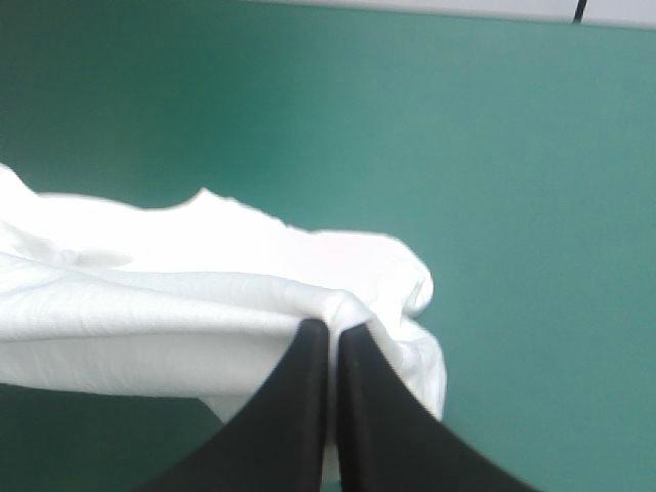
Prompt: What's the depth to the spot at pixel x=467, y=379?
Response: 294 mm.

Prompt: Distance of the spot at pixel x=443, y=52 from the lens?
Response: 377 mm.

Prompt: Depth to the spot at pixel x=342, y=144, please.
Response: 358 mm.

Prompt: Next: the spot at pixel x=610, y=234 or the spot at pixel x=439, y=478, which is closer to the camera?
Response: The spot at pixel x=439, y=478.

Prompt: Report the depth value at the spot at pixel x=364, y=149.
Response: 355 mm.

Prompt: 840 mm — is the spot at pixel x=19, y=94 closer than that to the camera? (yes/no)
Response: Yes.

Prompt: How far apart, point to point, are the spot at pixel x=342, y=144 and the spot at pixel x=364, y=149?
Response: 16 mm.

Prompt: Find the distance between the spot at pixel x=443, y=52 and the spot at pixel x=19, y=94.
Response: 329 mm.

